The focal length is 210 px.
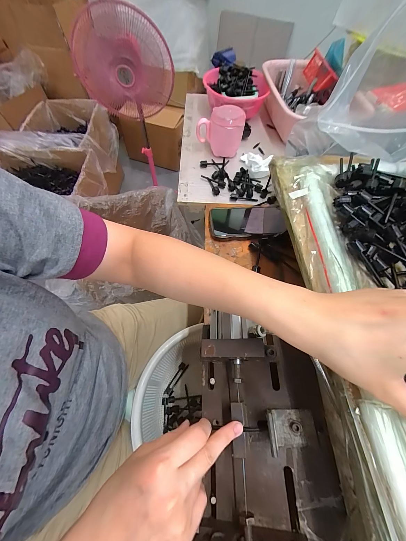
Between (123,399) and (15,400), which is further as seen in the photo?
(123,399)

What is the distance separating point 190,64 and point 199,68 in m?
0.10

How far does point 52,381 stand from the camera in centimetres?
21.3

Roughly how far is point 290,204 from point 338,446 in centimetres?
30.1

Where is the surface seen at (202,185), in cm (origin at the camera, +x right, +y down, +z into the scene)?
(-0.1, -20.1, 50.8)

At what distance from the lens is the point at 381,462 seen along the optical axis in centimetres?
16.0

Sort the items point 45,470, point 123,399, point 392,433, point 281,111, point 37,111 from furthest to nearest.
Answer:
1. point 37,111
2. point 281,111
3. point 123,399
4. point 45,470
5. point 392,433

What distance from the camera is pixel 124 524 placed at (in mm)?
161

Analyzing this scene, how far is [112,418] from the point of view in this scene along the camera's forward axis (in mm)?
329

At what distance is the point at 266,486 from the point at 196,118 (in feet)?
2.63

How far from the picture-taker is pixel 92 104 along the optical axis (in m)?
1.16

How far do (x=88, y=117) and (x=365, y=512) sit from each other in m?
1.68

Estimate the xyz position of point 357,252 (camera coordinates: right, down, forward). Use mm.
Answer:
(182, -22, 253)

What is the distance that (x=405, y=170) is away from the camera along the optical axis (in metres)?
0.32

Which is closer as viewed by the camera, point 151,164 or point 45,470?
point 45,470

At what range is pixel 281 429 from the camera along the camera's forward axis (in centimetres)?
24.6

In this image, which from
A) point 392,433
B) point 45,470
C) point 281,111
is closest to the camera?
point 392,433

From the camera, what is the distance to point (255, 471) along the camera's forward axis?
9.43 inches

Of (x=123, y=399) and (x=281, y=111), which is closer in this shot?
(x=123, y=399)

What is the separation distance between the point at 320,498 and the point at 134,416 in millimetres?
351

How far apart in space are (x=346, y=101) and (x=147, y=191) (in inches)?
27.22

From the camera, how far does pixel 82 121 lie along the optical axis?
1.25 metres

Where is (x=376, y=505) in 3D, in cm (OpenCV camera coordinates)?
(12.8, 17.3, 15.7)
